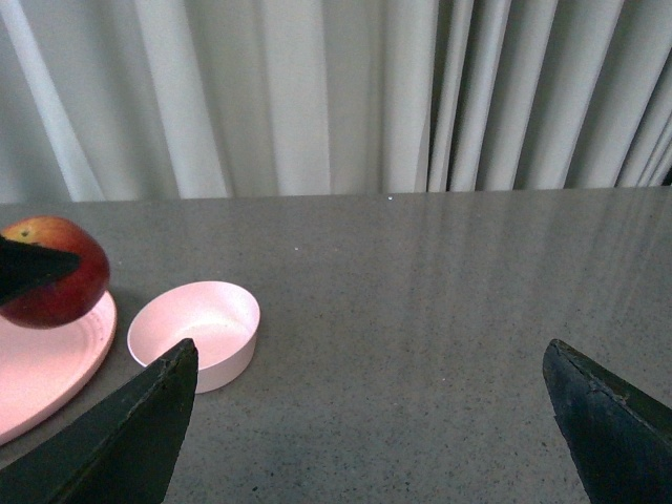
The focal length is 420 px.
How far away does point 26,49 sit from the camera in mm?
568

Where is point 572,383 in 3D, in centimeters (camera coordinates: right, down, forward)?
(5.1, 2.7, 8.9)

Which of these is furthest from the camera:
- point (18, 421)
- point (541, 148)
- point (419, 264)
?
point (541, 148)

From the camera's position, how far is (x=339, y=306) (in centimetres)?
46.8

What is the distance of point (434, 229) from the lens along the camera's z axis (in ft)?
2.033

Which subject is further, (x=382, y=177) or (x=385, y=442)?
(x=382, y=177)

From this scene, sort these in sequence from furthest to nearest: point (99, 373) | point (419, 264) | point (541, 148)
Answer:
point (541, 148)
point (419, 264)
point (99, 373)

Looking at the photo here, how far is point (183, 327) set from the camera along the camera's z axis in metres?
0.428

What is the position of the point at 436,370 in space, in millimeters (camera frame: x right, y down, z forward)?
(93, 105, 387)

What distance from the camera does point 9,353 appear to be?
0.406 m

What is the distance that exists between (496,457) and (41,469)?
1.066 ft

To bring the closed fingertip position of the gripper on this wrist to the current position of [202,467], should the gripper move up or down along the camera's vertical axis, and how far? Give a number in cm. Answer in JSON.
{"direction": "down", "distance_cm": 13.5}

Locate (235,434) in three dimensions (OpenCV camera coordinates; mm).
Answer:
(-81, 142, 334)

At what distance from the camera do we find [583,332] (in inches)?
16.84

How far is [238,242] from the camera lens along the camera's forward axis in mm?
593

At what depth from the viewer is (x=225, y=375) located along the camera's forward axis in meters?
0.364

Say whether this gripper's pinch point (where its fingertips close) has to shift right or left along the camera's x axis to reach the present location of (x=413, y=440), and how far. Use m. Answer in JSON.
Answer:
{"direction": "right", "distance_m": 0.052}

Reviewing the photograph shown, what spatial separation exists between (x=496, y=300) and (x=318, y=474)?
0.279 m

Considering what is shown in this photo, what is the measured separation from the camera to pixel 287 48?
0.581 metres

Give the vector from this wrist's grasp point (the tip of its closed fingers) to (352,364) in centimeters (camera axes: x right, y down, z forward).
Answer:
(0.7, 7.9, 29.4)

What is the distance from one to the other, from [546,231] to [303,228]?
1.172 feet

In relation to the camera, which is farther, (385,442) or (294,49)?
(294,49)

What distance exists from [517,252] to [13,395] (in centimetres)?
57.6

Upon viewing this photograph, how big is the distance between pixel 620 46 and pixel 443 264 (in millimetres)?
415

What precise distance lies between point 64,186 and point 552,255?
790 mm

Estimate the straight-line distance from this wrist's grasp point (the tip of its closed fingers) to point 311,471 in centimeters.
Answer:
24.8

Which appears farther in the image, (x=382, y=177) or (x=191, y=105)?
(x=382, y=177)
